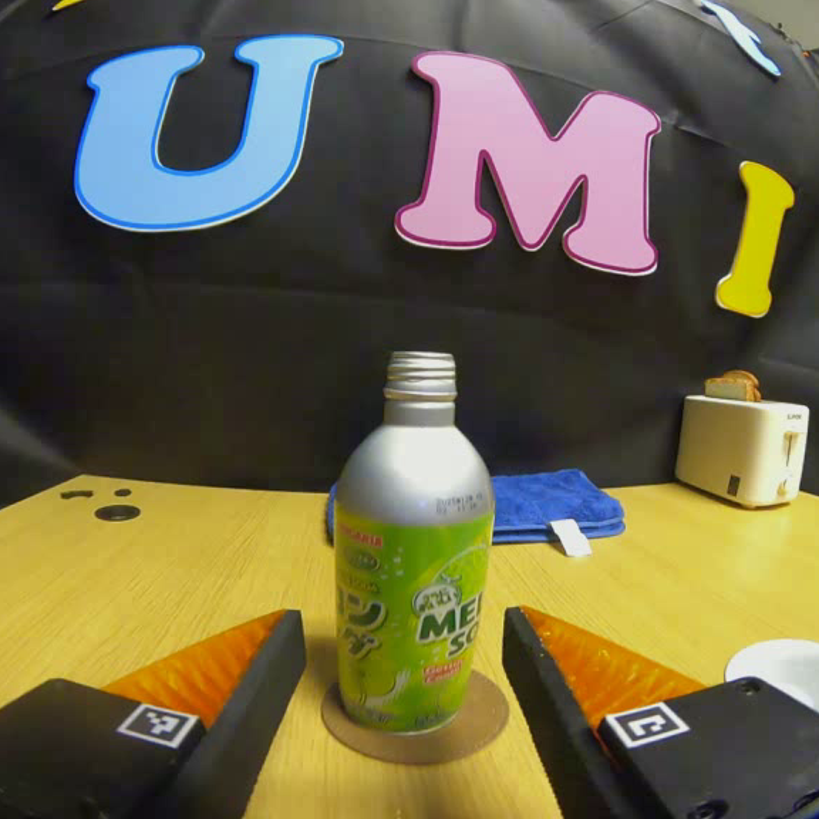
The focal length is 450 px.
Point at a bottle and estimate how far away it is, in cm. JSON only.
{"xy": [414, 488], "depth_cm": 13.8}
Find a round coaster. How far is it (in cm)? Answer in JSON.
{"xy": [445, 744], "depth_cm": 15.0}
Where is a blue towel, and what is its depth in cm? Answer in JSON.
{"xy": [541, 499], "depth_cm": 47.6}
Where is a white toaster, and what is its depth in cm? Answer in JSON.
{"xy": [742, 438], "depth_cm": 48.6}
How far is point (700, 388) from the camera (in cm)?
57.8
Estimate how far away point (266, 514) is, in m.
0.461
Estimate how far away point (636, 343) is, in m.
0.535
